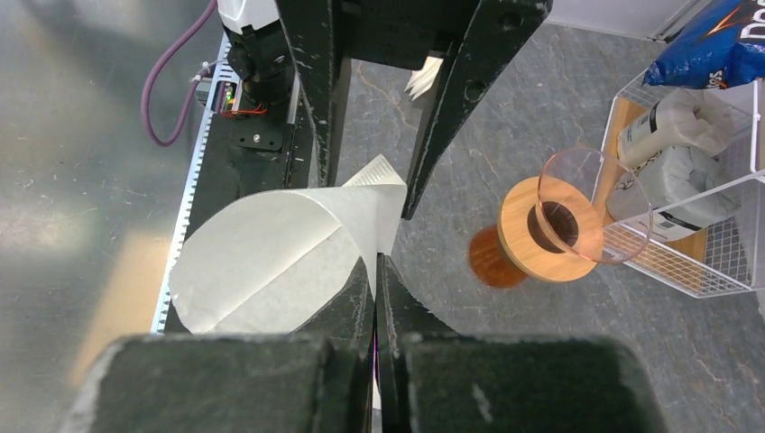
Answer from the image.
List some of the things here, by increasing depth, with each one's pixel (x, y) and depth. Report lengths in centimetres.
blue chip bag: [723, 46], 41.2 cm
white paper roll: [676, 174], 49.6 cm
white paper roll: [699, 119], 53.2 cm
white wire basket: [722, 259], 59.5 cm

